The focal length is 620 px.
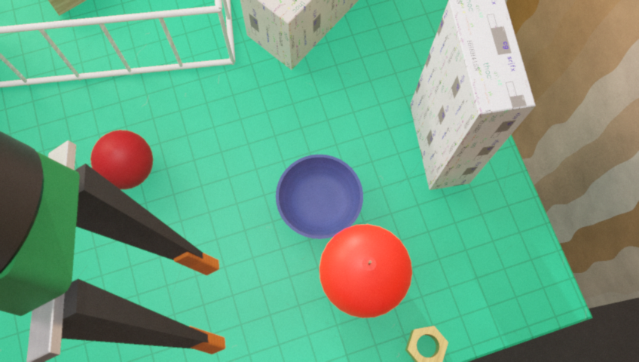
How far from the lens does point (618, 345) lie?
1162 millimetres

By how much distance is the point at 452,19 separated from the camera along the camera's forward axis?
0.46 meters

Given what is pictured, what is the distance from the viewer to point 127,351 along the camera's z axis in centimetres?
56.9

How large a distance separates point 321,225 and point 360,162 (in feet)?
0.25

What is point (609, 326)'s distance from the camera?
1171 millimetres

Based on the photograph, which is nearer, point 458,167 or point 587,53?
point 458,167

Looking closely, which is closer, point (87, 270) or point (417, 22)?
point (87, 270)

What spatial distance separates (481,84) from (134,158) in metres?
0.32

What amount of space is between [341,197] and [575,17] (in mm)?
401

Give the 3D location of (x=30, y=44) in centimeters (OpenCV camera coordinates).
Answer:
(-30.5, -14.4, 65.8)

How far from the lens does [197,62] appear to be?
2.121 feet

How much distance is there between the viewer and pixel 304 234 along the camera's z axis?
58.0 centimetres

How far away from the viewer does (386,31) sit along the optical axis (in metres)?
0.67

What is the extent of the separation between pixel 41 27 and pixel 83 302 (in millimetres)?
350

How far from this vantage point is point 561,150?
0.91 m

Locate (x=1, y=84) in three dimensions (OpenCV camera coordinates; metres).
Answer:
(-0.325, -0.098, 0.637)

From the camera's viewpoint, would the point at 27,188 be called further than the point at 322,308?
No
